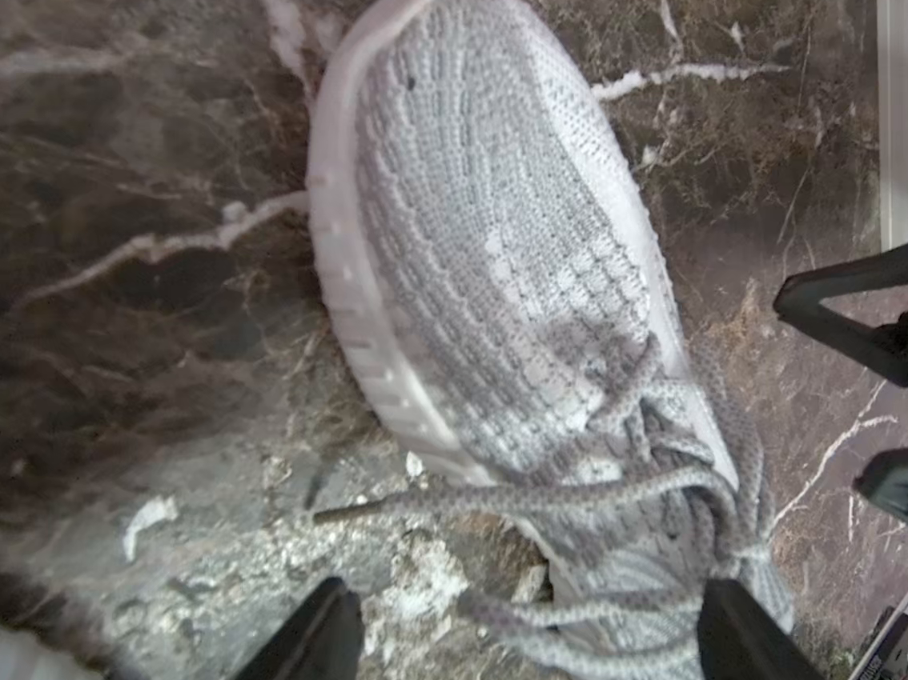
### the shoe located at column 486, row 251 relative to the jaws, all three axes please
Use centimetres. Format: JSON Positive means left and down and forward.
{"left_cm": 1.0, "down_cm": -4.4, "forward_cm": 4.8}

